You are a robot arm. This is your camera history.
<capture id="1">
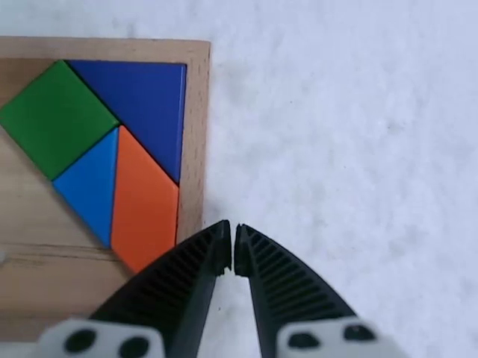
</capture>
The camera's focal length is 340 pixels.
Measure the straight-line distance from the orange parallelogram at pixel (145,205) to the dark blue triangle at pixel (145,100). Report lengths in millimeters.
About 44 millimetres.
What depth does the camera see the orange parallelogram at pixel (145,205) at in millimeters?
About 141 millimetres.
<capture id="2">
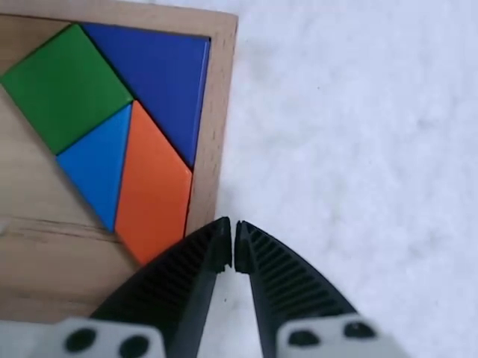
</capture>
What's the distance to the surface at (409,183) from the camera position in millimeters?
About 141 millimetres.
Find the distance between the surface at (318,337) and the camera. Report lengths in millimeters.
About 74 millimetres.
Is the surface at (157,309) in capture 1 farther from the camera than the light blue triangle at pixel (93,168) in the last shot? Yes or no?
No.
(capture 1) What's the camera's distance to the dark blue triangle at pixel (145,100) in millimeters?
About 144 millimetres.
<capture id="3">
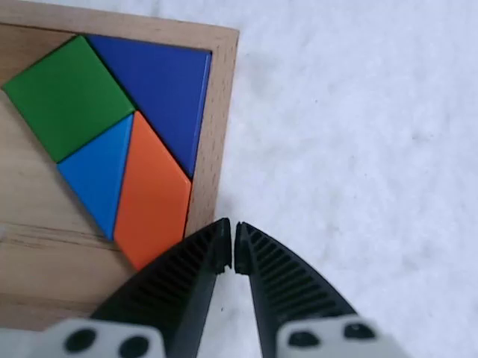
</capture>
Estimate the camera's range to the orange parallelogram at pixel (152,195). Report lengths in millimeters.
About 133 millimetres.
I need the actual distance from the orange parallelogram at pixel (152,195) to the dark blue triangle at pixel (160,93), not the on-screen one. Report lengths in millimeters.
About 41 millimetres.
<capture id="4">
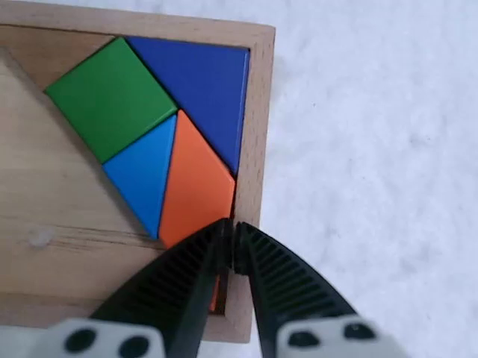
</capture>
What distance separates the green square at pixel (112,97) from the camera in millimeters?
About 133 millimetres.
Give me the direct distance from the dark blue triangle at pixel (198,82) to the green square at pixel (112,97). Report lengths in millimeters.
About 34 millimetres.
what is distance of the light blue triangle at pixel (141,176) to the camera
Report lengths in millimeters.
About 131 millimetres.
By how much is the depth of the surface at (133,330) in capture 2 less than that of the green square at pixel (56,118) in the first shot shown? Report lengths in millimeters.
67 millimetres.
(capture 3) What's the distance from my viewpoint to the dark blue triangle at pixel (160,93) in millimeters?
About 136 millimetres.
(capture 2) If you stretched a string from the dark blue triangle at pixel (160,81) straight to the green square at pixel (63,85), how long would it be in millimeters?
About 37 millimetres.
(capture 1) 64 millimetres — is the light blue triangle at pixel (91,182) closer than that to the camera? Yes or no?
No.
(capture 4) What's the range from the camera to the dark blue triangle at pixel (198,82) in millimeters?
About 136 millimetres.
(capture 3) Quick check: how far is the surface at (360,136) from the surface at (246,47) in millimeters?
About 63 millimetres.
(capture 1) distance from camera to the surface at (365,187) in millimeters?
About 149 millimetres.
